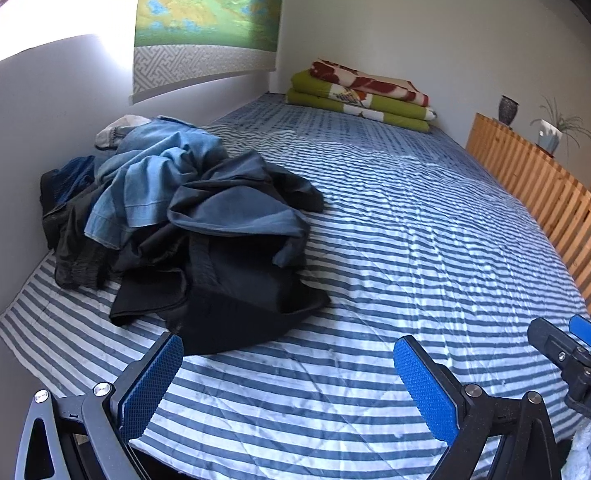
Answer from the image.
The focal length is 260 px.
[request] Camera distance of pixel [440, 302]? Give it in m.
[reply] 0.344m.
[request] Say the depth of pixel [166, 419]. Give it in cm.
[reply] 18.9cm.
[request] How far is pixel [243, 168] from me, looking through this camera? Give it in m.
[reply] 0.356m.
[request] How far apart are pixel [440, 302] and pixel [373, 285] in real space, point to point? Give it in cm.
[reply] 11.6cm.
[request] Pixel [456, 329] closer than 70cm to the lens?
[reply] Yes.
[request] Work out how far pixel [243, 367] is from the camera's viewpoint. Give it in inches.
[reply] 9.9in.
